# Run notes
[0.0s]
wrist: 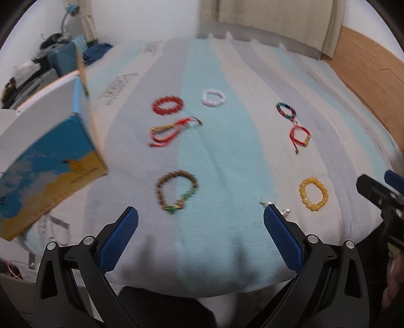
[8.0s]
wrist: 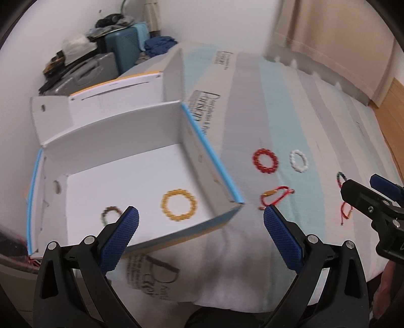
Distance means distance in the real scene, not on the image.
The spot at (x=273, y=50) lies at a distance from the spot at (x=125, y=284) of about 144.6 cm.
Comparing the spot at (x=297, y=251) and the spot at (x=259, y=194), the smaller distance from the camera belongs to the spot at (x=297, y=251).
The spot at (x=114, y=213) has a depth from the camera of 26.5 cm.
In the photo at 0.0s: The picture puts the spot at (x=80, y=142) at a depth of 15.7 cm.
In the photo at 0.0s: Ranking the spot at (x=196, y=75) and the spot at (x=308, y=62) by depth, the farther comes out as the spot at (x=308, y=62).
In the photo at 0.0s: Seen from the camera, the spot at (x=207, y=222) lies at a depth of 19.1 cm.
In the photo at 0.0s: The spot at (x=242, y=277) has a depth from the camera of 15.0 cm.
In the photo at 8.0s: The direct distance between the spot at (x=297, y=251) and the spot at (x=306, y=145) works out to 49.0 cm.
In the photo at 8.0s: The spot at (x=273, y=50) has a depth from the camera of 83.0 cm.
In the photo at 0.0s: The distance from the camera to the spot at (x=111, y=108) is 33.2 cm.
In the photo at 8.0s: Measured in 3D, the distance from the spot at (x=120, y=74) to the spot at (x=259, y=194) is 98.2 cm.
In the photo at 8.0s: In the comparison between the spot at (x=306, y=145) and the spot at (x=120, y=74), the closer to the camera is the spot at (x=306, y=145).
